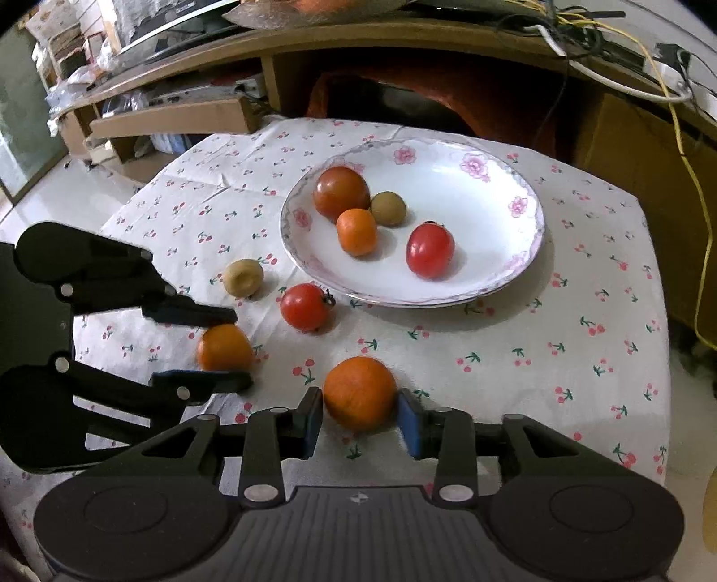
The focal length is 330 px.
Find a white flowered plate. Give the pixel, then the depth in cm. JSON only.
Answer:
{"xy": [493, 215], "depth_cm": 22.9}

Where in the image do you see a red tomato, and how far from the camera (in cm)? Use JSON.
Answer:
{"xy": [305, 307], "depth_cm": 19.0}

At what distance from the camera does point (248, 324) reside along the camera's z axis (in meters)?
0.215

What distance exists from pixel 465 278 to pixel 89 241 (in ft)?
0.739

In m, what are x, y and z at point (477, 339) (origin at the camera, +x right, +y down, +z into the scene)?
(0.069, 0.014, 0.187)

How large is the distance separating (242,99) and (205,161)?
0.322ft

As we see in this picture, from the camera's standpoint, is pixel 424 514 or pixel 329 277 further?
pixel 329 277

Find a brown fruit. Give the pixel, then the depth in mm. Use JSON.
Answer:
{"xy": [243, 278], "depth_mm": 214}

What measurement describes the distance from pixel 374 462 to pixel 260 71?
516 millimetres

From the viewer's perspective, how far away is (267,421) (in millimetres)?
92

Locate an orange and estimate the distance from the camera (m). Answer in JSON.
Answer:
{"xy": [224, 348], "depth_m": 0.177}

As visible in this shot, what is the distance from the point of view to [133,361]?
8.13 inches

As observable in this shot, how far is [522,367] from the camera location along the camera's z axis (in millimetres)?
173

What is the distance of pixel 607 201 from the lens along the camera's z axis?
9.63 inches

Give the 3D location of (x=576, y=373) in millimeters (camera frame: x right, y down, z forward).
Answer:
(127, 34, 164)

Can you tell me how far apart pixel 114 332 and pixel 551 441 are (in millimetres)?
299

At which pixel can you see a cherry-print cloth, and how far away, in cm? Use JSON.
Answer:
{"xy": [538, 349], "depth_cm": 17.7}

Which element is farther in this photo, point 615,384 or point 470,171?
point 470,171

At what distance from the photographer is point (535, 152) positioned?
0.288 metres

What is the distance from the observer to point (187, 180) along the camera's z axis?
337 millimetres

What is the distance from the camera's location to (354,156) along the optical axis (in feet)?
0.870

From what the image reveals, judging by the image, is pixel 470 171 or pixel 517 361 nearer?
pixel 517 361
